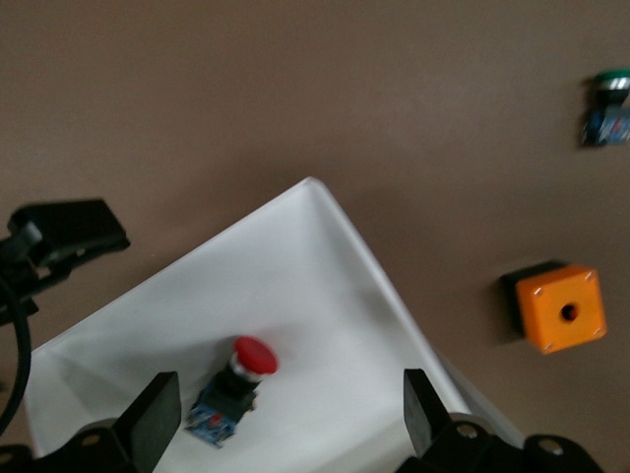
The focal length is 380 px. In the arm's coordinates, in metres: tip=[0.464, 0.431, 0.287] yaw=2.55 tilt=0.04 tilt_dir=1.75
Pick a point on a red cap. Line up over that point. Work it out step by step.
Red cap: pixel (254, 355)
Where the gripper would land: (297, 287)
Offset right in the image ≈ -0.034 m
Offset up in the image ≈ -0.051 m
Image right, in the arm's axes = (cos(yaw), sin(yaw)) = (cos(2.55), sin(2.55)) = (-0.830, 0.558)
Image up, in the arm's axes = (-sin(yaw), cos(yaw)) = (-0.558, -0.830)
Move = offset right * image right + offset up * image up = -0.034 * (-0.830, 0.558) + (-0.051) * (-0.558, -0.830) = (0.057, 0.023) m
Goal = tip + move = (0.464, 0.431) + (0.057, 0.023) = (0.521, 0.454) m
Length of the move = sqrt(0.057^2 + 0.023^2) = 0.061 m
Lined up before the move (within 0.02 m)? 0.061 >= 0.02, so no
